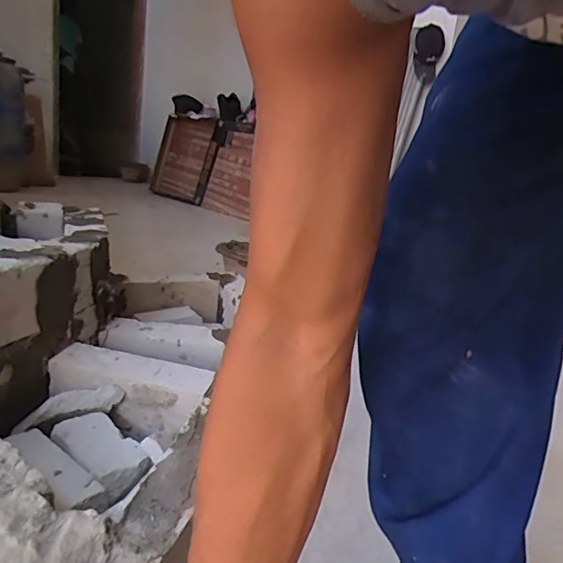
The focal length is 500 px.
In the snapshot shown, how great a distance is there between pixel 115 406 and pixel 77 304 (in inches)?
7.33

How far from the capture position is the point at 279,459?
0.309m

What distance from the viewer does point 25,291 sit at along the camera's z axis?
691 millimetres

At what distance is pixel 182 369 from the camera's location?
2.534ft

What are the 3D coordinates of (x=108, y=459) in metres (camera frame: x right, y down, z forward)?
(-0.220, 0.226, 0.633)

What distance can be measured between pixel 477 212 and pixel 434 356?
0.409 ft

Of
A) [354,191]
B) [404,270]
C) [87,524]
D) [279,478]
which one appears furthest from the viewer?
[87,524]

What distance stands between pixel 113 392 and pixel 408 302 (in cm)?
49.3

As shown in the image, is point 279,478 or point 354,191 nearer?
point 354,191

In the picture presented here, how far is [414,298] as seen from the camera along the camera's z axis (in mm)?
404

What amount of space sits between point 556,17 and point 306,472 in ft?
0.962

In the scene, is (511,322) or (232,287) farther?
(232,287)

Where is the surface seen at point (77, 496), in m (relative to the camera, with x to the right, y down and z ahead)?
(-0.232, 0.245, 0.567)

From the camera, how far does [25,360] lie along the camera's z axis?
0.720 metres

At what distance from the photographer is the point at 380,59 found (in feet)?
0.813

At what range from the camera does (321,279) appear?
291mm

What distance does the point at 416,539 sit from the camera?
42.7cm

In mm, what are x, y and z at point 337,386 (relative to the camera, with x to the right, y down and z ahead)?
(38, 70, 333)

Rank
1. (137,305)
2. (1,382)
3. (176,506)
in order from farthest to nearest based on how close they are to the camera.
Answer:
(137,305), (1,382), (176,506)

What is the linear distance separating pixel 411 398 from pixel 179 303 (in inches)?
33.53

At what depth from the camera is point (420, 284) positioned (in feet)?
1.327

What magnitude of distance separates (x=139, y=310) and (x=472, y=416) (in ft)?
2.825

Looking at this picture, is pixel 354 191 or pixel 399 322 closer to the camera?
pixel 354 191
